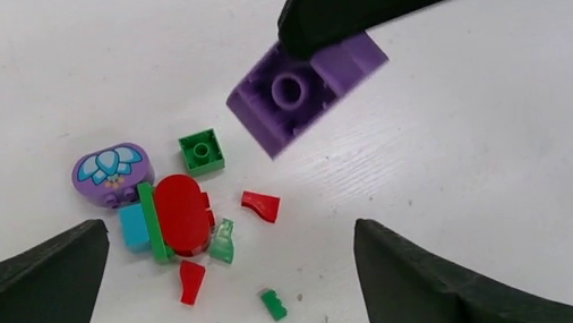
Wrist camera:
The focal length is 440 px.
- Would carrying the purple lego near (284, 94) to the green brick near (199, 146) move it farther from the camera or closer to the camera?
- Farther
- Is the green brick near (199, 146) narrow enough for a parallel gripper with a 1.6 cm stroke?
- Nope
